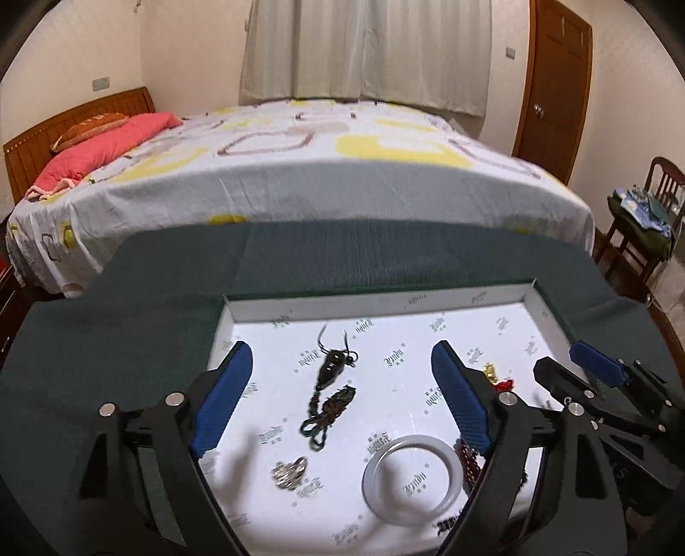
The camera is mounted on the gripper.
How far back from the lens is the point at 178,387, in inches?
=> 7.1 in
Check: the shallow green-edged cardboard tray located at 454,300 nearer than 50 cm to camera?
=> Yes
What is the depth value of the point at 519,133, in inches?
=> 59.1 in
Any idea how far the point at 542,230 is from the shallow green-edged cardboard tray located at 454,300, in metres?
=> 0.386 m
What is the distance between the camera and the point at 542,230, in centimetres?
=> 43.6 cm
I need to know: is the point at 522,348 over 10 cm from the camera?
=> Yes
